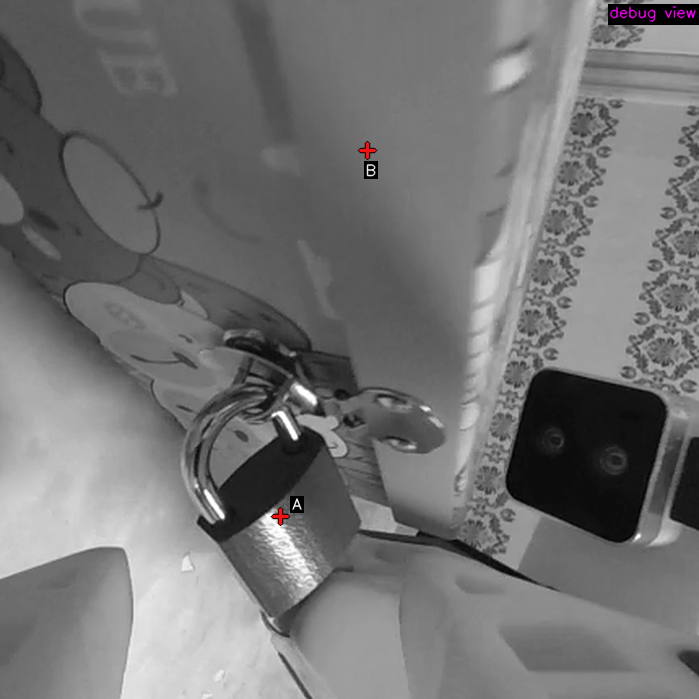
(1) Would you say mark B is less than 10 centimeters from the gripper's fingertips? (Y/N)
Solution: Y.
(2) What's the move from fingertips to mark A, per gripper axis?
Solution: Right 0.2 centimeters, up 0.3 centimeters, forward 1.1 centimeters.
